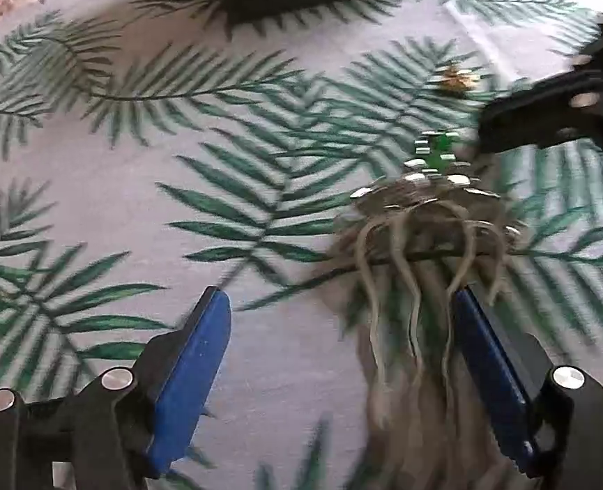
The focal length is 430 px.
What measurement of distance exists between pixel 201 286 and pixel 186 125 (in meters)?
0.078

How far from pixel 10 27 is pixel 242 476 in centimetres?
37.1

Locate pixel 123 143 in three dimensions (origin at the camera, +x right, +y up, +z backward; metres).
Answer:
(-0.080, 0.042, -0.175)

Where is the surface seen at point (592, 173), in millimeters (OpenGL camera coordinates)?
(119, 26, -145)

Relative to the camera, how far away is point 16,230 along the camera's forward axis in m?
0.155

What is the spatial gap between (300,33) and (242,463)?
7.86 inches

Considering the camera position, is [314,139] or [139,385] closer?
[139,385]

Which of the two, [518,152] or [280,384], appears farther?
[518,152]

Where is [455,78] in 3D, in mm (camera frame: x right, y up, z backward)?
(68, 74, -172)

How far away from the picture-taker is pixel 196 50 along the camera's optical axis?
207mm

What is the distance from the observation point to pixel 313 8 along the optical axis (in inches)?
8.72

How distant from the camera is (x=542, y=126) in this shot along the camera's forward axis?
12.8 cm

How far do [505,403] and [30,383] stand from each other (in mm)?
142

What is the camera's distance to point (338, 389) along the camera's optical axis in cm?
11.7

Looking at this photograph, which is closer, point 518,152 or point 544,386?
point 544,386

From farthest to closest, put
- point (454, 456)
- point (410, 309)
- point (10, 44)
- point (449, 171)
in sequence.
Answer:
1. point (10, 44)
2. point (449, 171)
3. point (410, 309)
4. point (454, 456)

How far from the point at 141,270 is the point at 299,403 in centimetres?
6.9

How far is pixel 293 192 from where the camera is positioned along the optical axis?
6.03 inches

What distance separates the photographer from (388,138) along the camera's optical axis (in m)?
0.163

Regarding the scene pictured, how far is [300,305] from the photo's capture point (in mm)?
131

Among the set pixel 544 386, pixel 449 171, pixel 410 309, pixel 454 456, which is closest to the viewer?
pixel 544 386

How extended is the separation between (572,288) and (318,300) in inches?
3.34

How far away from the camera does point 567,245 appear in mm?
131
